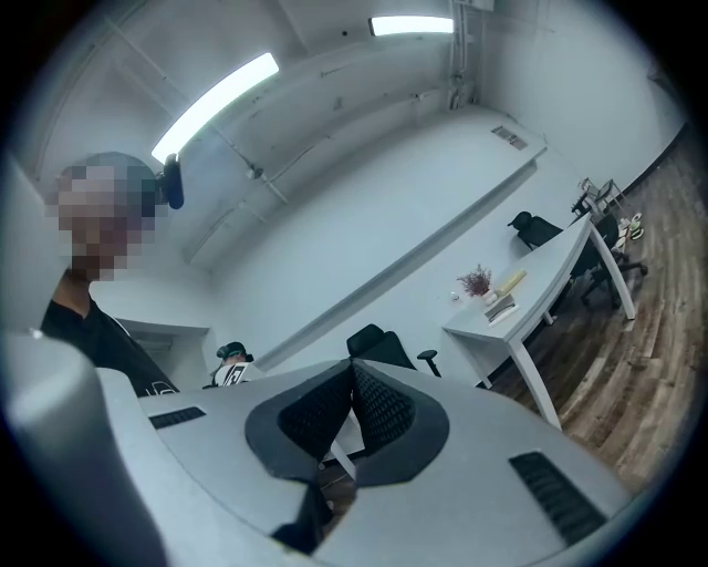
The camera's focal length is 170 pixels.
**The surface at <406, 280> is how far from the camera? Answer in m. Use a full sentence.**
In camera coordinates, the surface at <406, 280> has a depth of 1.58 metres.

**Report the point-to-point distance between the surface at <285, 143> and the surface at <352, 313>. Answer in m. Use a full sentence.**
The estimated distance from the surface at <352, 313> to the surface at <285, 143> is 2.13 metres.

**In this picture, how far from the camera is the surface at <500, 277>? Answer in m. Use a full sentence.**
Along the camera's viewing axis, the surface at <500, 277> is 1.33 metres out.

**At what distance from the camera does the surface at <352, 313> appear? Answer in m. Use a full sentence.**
The estimated depth of the surface at <352, 313> from the camera is 1.64 metres.

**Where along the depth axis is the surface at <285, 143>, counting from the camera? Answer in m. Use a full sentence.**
The range from the camera to the surface at <285, 143> is 1.59 metres.

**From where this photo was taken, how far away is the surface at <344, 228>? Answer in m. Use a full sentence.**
The depth of the surface at <344, 228> is 1.72 metres.

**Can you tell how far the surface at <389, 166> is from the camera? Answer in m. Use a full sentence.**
In camera coordinates, the surface at <389, 166> has a depth of 1.79 metres.

